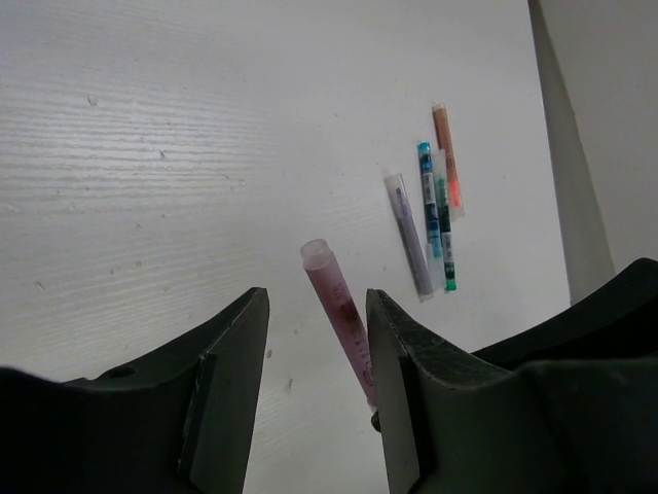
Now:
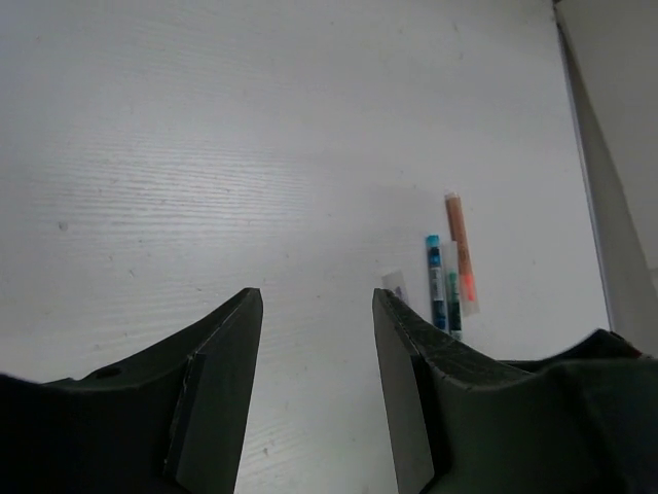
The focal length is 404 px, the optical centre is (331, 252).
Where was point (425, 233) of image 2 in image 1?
[417, 140]
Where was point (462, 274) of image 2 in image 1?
[449, 181]
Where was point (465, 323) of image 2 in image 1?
[453, 227]
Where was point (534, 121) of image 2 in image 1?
[502, 44]
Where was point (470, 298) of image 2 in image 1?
[456, 204]
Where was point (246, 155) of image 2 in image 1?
[258, 46]
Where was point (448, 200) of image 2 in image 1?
[435, 111]
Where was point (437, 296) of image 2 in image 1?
[429, 200]
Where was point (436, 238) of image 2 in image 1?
[427, 145]
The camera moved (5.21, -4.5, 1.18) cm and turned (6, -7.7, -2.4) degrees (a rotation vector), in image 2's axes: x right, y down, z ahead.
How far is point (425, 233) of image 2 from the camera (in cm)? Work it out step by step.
In image 1: (417, 140)
Lens distortion: small
With the camera's turn undone = (417, 140) rotated by (-6, 7.7, 2.4) degrees = (477, 186)
Parallax in x = 477 - 425 = 52 px
Pixels from centre = 477 - 331 = 146 px
Depth = (focal length × move right - pixels from centre × move ahead) / parallax = (404 × 5.21 - 146 × 1.18) / 52 = (2104.84 - 172.28) / 52 = 1932.56 / 52 = 37.2 cm
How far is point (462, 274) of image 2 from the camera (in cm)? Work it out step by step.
In image 1: (449, 181)
Lens distortion: small
With the camera's turn undone = (449, 181) rotated by (-6, 7.7, 2.4) degrees = (511, 228)
Parallax in x = 511 - 462 = 49 px
Pixels from centre = 511 - 331 = 180 px
Depth = (focal length × move right - pixels from centre × move ahead) / parallax = (404 × 5.21 - 180 × 1.18) / 49 = (2104.84 - 212.4) / 49 = 1892.44 / 49 = 38.6 cm
